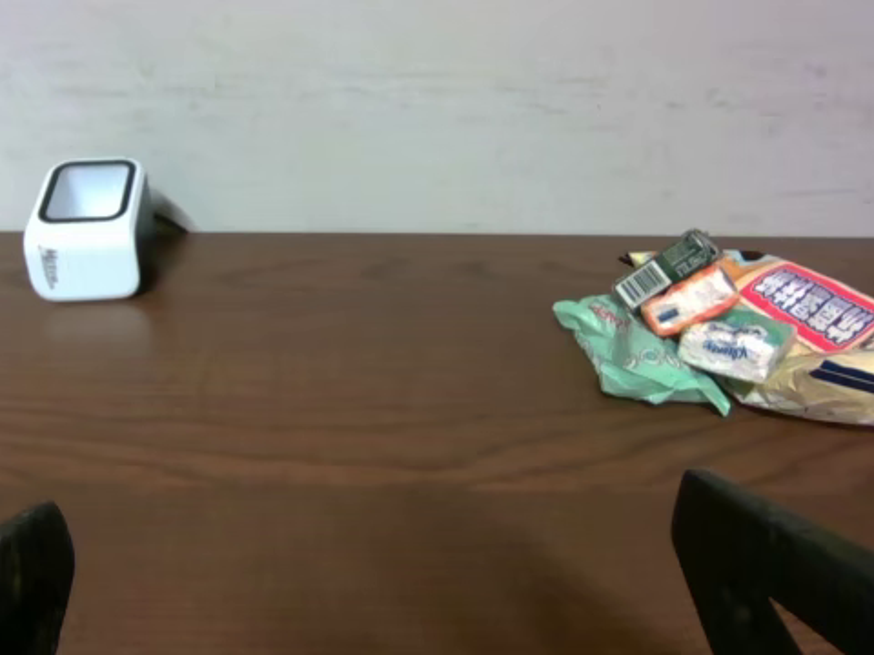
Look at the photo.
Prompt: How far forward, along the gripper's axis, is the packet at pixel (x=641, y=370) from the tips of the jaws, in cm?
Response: About 25.2 cm.

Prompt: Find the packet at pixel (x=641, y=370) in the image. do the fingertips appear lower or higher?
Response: In the image, the fingertips appear lower than the packet at pixel (x=641, y=370).

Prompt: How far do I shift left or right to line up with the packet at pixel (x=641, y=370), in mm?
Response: That's 177 mm to the right.

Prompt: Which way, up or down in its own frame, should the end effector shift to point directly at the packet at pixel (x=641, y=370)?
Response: You'd move down.

